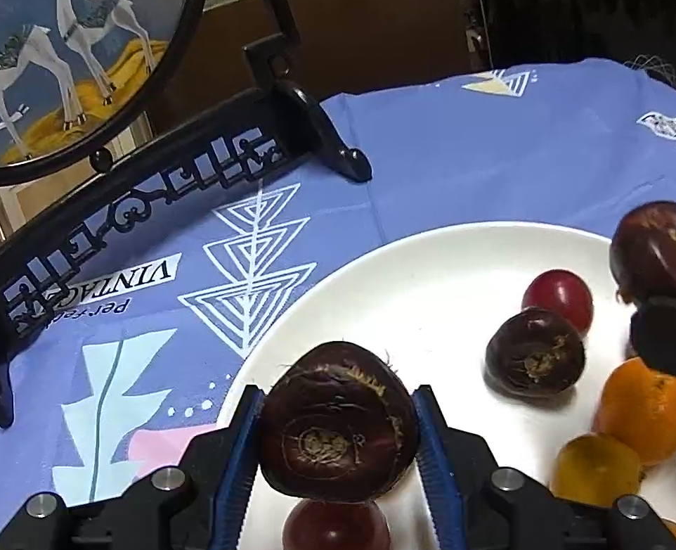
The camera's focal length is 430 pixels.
What's the distance from my viewpoint to point <11, 100>?
23.6 cm.
I need to know: is point <212, 537> over 3.8 cm from the camera?
Yes.
Depth-wise, how much farther is point <430, 107> than point <87, 136>?
16.4 cm.
Could you check which is nearer to the camera, point <312, 16> or point <207, 427>?
Point <207, 427>.
Could you work out the distance between point <312, 16> and point <87, 136>?
81.0 cm.
